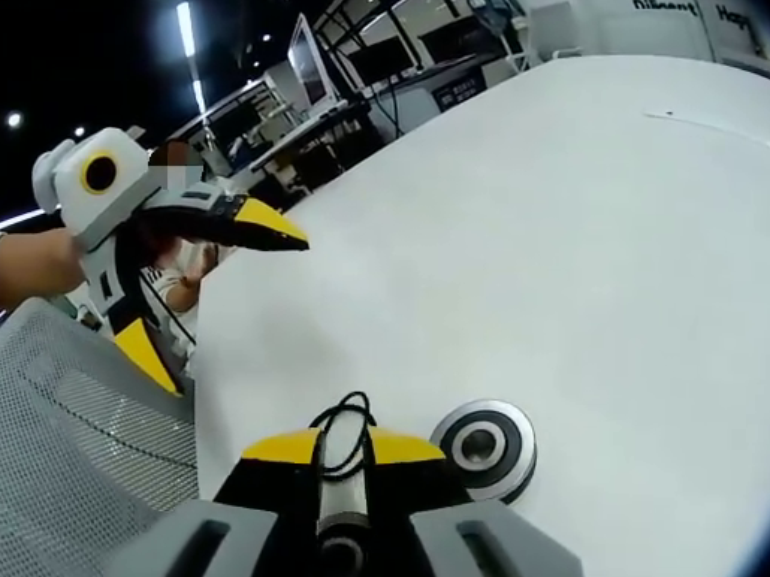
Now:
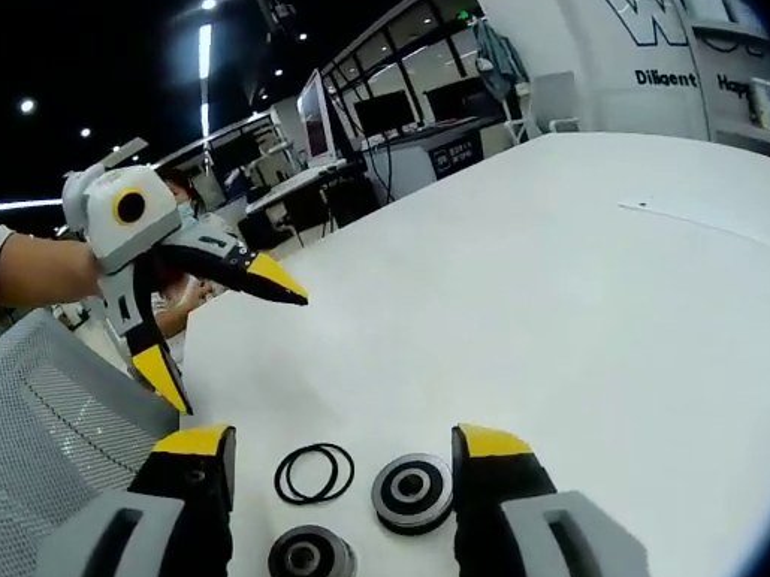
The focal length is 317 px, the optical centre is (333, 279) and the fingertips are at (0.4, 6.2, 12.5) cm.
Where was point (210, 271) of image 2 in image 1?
[198, 228]
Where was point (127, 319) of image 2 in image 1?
[109, 296]
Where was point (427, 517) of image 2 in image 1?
[505, 488]
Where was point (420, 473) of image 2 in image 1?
[490, 427]
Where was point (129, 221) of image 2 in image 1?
[101, 190]
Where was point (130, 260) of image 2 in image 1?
[110, 233]
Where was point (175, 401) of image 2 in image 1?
[158, 374]
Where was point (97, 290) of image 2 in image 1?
[81, 272]
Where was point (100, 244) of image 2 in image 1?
[74, 220]
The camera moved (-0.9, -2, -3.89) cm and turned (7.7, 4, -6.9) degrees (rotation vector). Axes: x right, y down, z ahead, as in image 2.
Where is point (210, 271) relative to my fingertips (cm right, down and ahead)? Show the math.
In image 1: (198, 228)
Lens distortion: too large to triangulate
Depth by eye ≈ 23.0 cm
Right of the camera ≈ -9.4 cm
Down from the camera ≈ -0.6 cm
From the fingertips = (right, down, depth) − fingertips = (-9.4, -0.6, 23.0) − (0.4, 6.2, 12.5) = (-9.8, -6.8, 10.5) cm
Between the fingers? no
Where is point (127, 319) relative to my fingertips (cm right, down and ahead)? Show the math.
In image 1: (109, 296)
Lens distortion: too large to triangulate
Depth by eye ≈ 18.7 cm
Right of the camera ≈ -14.4 cm
Down from the camera ≈ 2.8 cm
From the fingertips = (right, down, depth) − fingertips = (-14.4, 2.8, 18.7) − (0.4, 6.2, 12.5) = (-14.8, -3.4, 6.2) cm
Between the fingers? no
